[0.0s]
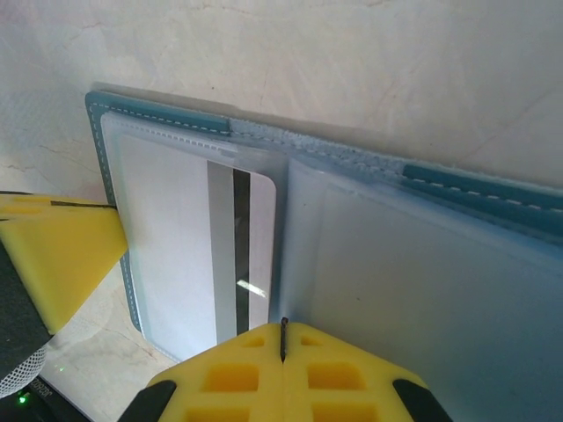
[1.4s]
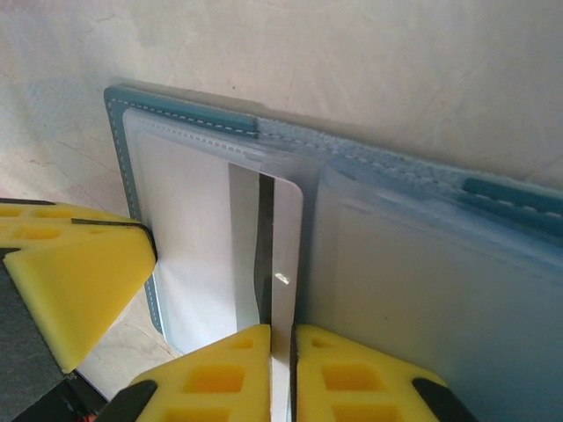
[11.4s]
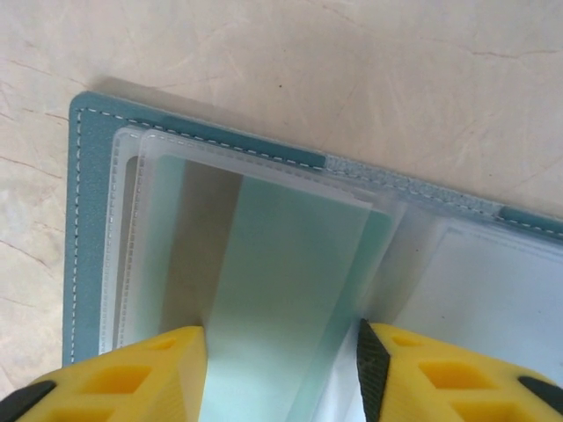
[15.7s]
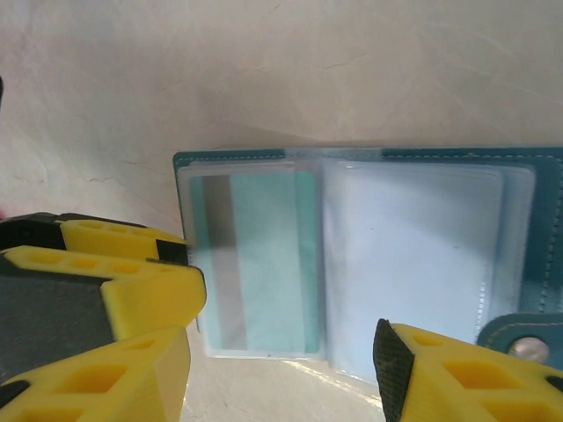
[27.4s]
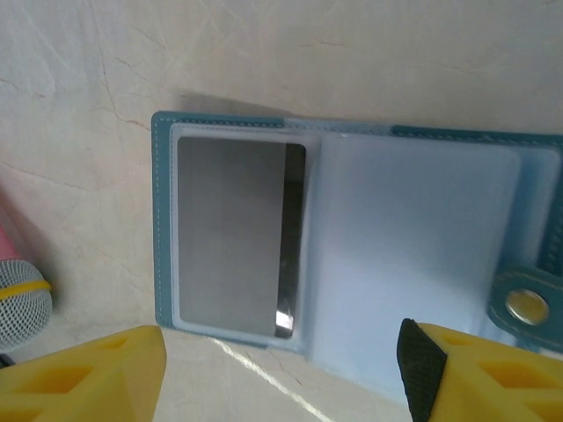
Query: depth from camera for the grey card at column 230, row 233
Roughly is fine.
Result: 15 cm
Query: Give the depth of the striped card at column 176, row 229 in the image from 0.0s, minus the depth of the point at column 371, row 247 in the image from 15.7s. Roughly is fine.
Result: -3 cm
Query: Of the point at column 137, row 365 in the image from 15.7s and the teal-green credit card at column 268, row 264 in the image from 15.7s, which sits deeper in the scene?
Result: the teal-green credit card at column 268, row 264 in the image from 15.7s
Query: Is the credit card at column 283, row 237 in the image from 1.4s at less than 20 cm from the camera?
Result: yes
